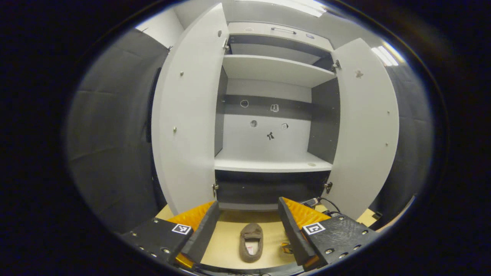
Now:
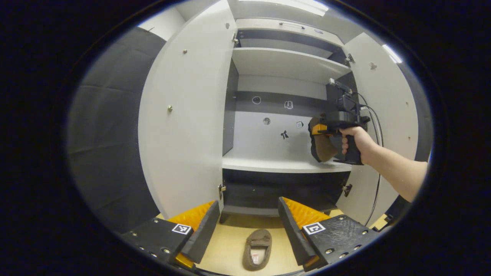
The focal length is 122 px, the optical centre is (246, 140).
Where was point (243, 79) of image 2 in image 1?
[232, 83]
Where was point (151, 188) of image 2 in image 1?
[165, 192]
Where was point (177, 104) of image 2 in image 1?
[179, 122]
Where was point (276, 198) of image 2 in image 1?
[264, 194]
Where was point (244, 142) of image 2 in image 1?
[232, 143]
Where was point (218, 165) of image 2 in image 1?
[211, 167]
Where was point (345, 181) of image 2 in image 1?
[326, 179]
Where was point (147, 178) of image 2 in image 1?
[162, 185]
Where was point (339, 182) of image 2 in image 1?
[321, 180]
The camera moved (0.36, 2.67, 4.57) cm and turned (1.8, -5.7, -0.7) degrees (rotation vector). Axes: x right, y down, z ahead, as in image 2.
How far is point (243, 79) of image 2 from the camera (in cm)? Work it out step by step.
In image 1: (232, 83)
Lens distortion: too large to triangulate
Depth: about 55.0 cm
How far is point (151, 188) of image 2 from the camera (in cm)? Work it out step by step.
In image 1: (165, 192)
Lens distortion: too large to triangulate
Depth: about 9.7 cm
